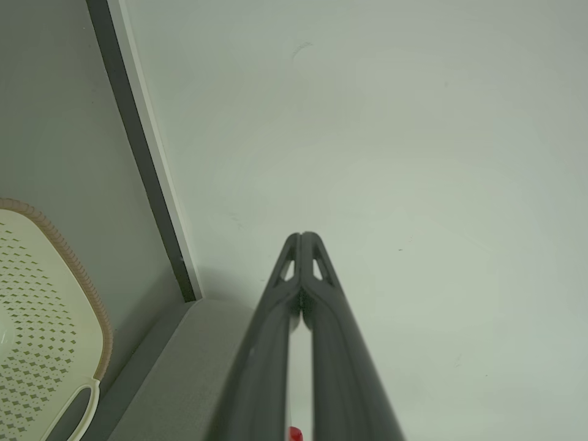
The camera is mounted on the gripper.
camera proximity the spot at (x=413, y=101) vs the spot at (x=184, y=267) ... the spot at (x=413, y=101)
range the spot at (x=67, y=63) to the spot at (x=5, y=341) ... 17 inches
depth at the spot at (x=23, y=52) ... 16 inches
